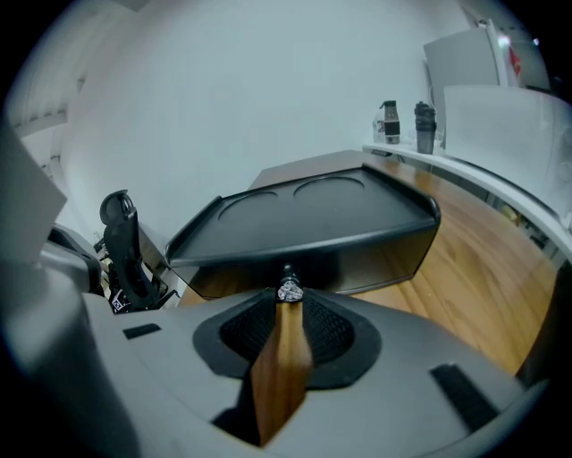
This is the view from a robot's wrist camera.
Tell me the distance between the small faceted knob at (288, 291) and point (374, 112). In inches, please.

My estimate is 41.3 in.

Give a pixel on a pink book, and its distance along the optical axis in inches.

I can't see the pink book here.

Quick one: point (298, 287) or point (248, 310), which is farther out from the camera?

Point (298, 287) is further away.

What is the distance between point (174, 291) and point (340, 103), measured point to point (inches)?

Somewhere around 80.4 in.

